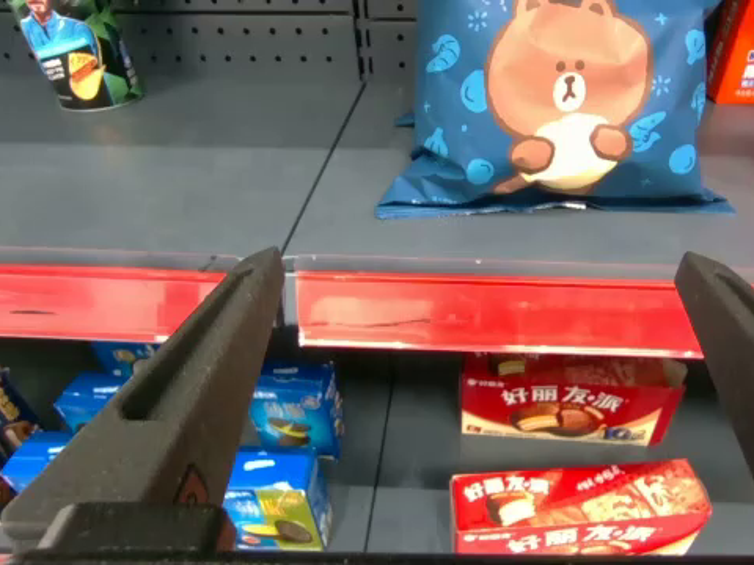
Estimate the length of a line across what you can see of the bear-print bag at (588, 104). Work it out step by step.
Physical span ≈ 16.1 cm
Endpoints: (415, 108), (703, 103)
Apparent span = √((703 − 415)² + (108 − 103)²) = 288 px
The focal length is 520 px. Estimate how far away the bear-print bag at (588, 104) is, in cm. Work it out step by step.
Depth = focal length × physical span / apparent span = 520 × 16.1 / 288 = 29.1 cm
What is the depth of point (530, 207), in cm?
30.9
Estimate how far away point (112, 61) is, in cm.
42.4
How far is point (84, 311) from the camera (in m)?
0.281
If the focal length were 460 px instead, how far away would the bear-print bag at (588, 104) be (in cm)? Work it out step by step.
Depth = focal length × physical span / apparent span = 460 × 16.1 / 288 = 25.7 cm
